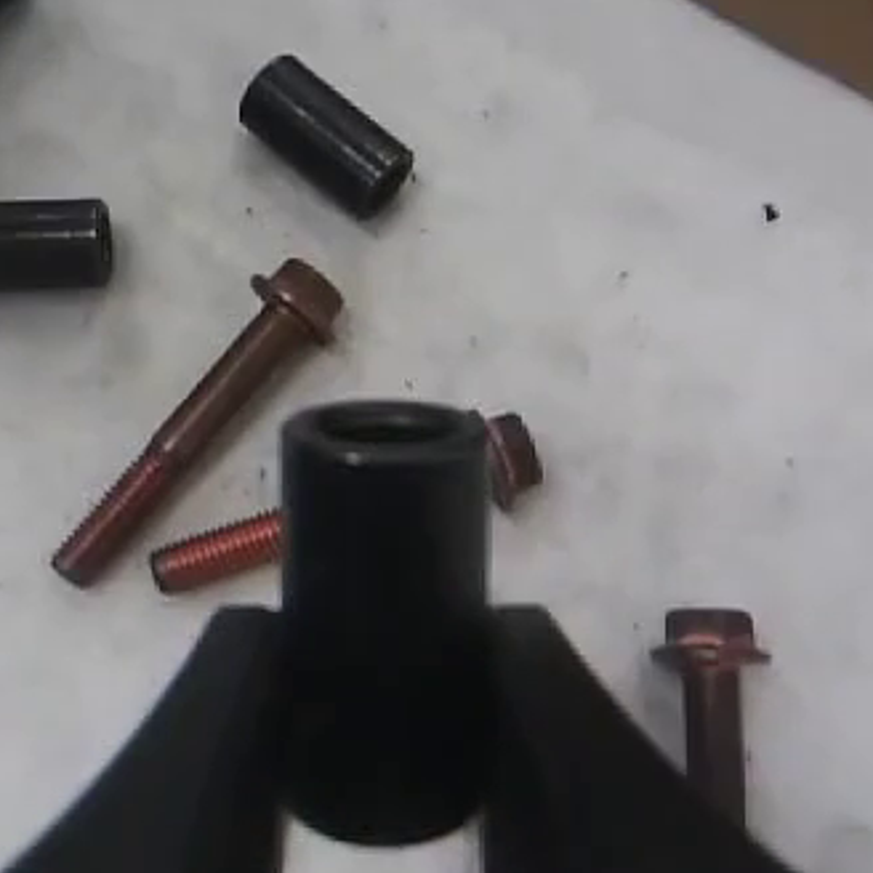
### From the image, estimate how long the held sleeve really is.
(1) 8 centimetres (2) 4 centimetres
2

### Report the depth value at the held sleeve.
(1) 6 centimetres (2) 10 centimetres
2

